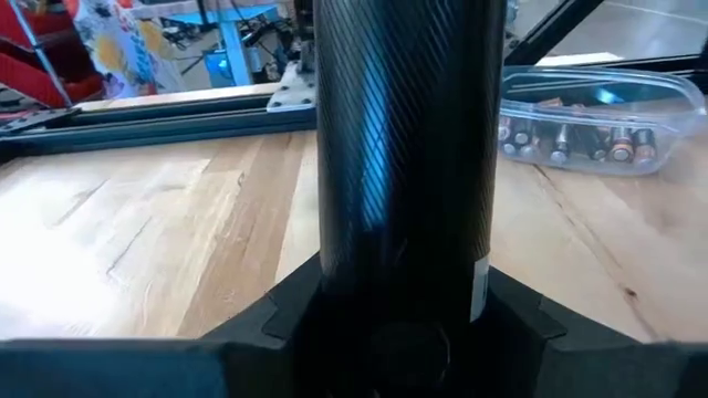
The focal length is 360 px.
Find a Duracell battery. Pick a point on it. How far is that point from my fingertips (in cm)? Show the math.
Where the fingertips would meet: at (389, 265), depth ≈ 11.0 cm
Duracell battery: at (621, 133), depth ≈ 24.8 cm
Forward = object depth - fingertip depth = 24.8 - 11.0 = 13.8 cm
Right of the fingertips ≈ 17.5 cm
Down from the fingertips ≈ -6.7 cm
Distance = √(forward² + right² + down²) = √(13.8² + 17.5² + (-6.7)²) = 23.3 cm
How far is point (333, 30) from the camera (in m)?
0.062
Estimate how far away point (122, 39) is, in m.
2.399
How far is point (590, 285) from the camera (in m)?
0.177
